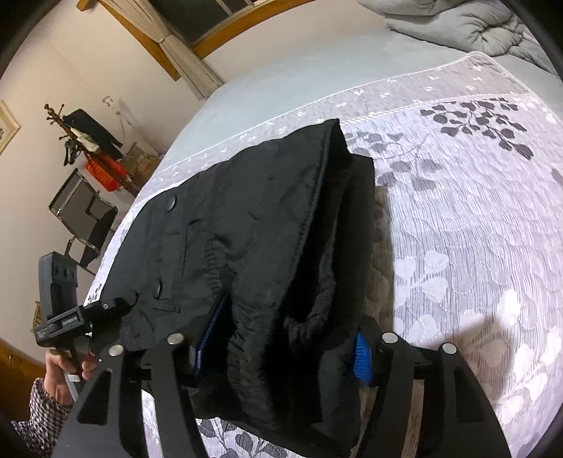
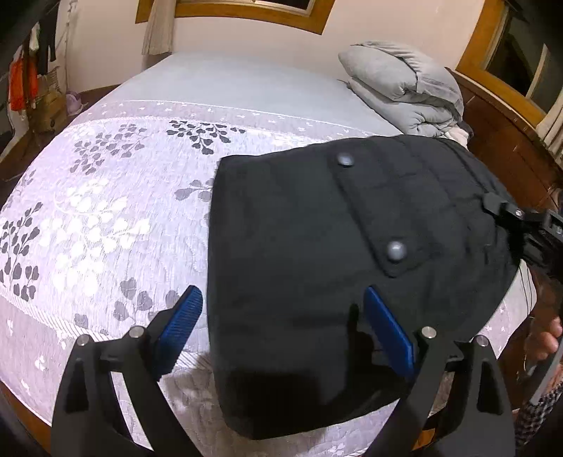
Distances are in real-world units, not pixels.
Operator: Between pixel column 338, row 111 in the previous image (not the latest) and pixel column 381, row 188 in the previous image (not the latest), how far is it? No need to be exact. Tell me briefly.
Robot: approx 23 centimeters
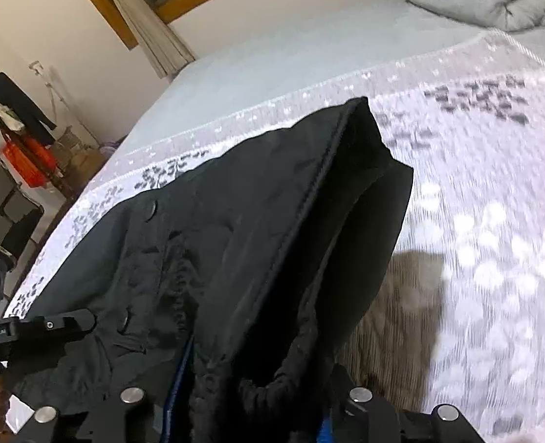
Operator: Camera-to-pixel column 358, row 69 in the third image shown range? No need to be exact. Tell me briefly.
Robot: About 58 centimeters.
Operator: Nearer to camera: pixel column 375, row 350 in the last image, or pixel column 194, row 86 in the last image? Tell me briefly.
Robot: Pixel column 375, row 350 in the last image, I think.
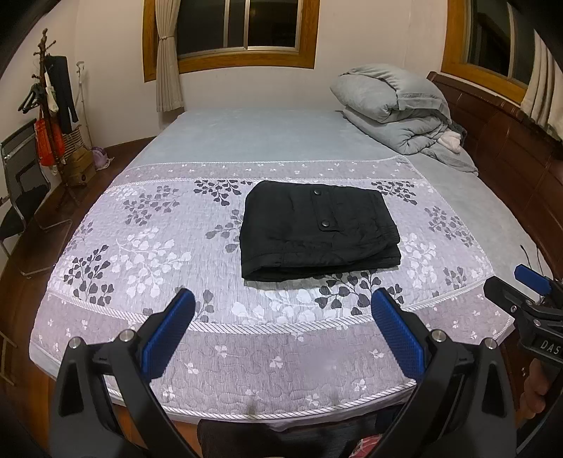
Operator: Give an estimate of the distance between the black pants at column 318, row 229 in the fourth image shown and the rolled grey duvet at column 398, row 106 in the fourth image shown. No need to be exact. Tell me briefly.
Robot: ~93 centimeters
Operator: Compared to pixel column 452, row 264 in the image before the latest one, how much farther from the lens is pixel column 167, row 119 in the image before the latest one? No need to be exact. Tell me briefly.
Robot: Approximately 71 centimeters.
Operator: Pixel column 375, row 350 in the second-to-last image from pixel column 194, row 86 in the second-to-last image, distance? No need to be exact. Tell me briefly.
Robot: Best guess: 114 centimeters.
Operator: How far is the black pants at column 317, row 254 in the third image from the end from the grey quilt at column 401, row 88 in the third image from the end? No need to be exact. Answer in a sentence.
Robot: It's about 105 centimeters.
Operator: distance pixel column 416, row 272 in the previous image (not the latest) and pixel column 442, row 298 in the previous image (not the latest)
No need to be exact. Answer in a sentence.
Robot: They're about 3 centimeters apart.
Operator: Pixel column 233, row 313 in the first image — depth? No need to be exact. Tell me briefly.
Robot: About 10 centimeters from the camera.
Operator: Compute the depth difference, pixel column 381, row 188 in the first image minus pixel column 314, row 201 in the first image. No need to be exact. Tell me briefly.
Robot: Roughly 9 centimeters.
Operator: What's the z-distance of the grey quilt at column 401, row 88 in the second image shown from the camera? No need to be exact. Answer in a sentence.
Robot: It's about 73 centimeters away.
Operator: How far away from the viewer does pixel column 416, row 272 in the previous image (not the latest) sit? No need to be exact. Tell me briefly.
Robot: 22 centimeters from the camera.
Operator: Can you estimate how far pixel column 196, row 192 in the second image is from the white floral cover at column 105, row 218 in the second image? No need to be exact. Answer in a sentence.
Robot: The distance is about 14 centimeters.
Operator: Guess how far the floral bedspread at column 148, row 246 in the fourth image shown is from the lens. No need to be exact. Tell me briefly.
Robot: Depth: 43 centimeters.
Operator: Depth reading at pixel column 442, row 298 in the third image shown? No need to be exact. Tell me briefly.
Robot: About 19 centimeters from the camera.
